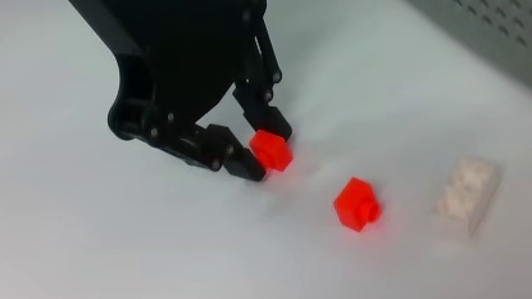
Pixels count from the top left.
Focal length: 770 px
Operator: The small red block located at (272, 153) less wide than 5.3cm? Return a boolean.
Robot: True
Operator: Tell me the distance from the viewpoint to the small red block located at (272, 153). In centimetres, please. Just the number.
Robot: 36.4
